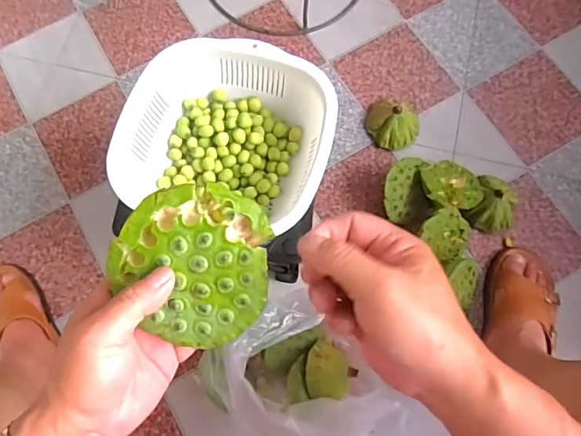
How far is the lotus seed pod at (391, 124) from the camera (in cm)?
87.6
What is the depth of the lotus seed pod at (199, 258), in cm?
33.8
